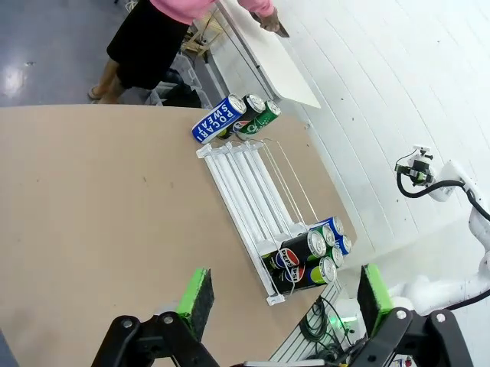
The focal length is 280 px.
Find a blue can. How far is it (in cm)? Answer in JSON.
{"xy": [232, 107], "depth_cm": 55.3}
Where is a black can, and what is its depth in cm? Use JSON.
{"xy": [256, 106], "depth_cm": 61.9}
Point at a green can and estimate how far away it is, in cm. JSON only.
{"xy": [271, 114], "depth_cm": 68.6}
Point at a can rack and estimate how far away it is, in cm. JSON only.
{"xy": [257, 209], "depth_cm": 66.9}
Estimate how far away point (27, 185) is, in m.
0.311
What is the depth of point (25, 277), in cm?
26.3
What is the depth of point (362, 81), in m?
1.820
